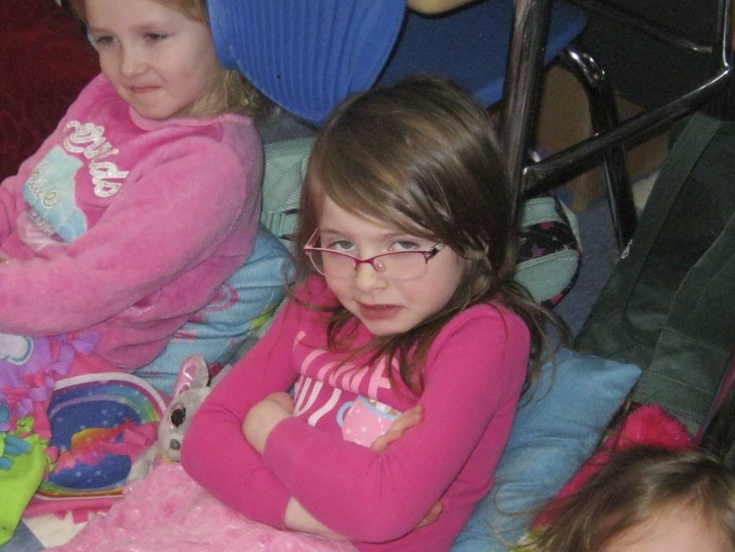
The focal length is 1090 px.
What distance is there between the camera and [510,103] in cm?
148

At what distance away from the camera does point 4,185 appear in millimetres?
1836

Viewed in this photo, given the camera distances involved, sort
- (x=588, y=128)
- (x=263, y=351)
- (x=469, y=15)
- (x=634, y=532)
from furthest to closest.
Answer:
1. (x=588, y=128)
2. (x=469, y=15)
3. (x=263, y=351)
4. (x=634, y=532)

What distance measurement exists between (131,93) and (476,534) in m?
0.81

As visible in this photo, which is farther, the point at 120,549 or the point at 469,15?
the point at 469,15

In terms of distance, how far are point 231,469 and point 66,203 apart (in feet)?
1.92

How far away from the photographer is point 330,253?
1.27m

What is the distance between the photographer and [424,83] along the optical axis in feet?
4.40

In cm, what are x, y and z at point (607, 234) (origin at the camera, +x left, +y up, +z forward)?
(-49, 8, 223)

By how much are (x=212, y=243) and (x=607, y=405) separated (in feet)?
2.02

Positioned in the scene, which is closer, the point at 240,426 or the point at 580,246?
the point at 240,426

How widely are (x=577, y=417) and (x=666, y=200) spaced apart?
0.38 m

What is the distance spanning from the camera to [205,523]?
1.33 meters

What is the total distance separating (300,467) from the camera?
1.25 metres

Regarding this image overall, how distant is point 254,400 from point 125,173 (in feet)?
1.53

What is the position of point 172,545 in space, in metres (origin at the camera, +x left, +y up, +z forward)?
(0.23, -0.32, 1.30)

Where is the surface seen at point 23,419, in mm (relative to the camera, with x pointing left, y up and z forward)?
(510, -213, 1617)

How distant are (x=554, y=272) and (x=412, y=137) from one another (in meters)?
0.64

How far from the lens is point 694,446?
1393 millimetres

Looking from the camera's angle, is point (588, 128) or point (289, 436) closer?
point (289, 436)

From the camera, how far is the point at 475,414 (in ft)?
4.10

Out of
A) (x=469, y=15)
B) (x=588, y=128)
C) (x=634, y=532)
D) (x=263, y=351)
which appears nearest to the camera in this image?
(x=634, y=532)

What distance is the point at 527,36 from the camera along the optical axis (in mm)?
1392
